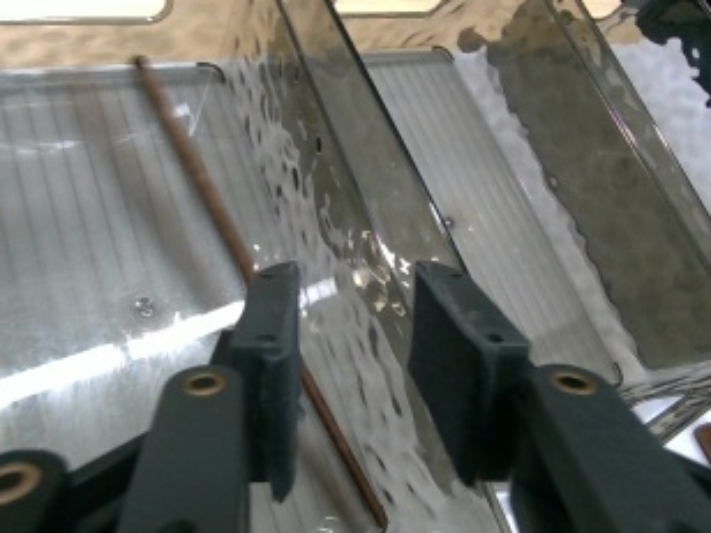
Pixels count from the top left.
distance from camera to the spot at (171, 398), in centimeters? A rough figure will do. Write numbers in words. Seven centimetres
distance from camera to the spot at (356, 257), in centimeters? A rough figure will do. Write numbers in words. Twenty centimetres
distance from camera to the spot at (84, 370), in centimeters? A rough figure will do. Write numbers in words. Nineteen centimetres
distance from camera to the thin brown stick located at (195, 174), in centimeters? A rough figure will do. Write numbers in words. Twenty-four centimetres
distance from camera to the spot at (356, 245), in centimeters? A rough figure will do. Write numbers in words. Twenty centimetres
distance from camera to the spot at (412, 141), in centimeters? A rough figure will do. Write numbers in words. Thirty-two centimetres
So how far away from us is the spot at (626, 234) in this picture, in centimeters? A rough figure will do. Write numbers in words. Thirty centimetres
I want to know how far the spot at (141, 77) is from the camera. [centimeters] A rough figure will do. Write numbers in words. Twenty-five centimetres
